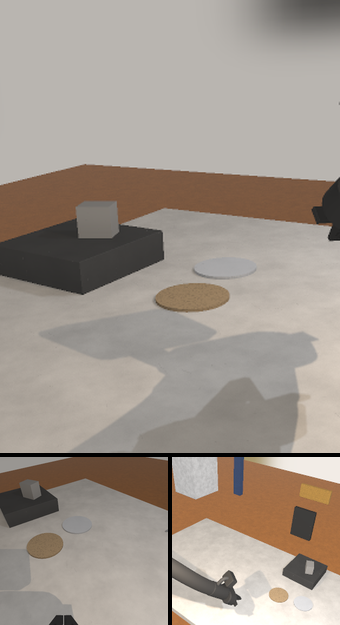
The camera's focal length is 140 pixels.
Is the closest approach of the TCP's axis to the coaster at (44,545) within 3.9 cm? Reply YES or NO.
NO.
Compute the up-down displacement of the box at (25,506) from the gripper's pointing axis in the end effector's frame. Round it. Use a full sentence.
From the hand camera's perspective, the box at (25,506) is offset from the gripper centerline by 17 cm up.
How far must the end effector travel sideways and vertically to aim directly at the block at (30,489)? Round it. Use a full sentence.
Lining up the fingers on the block at (30,489) means moving them 11 cm to the left and 23 cm up.
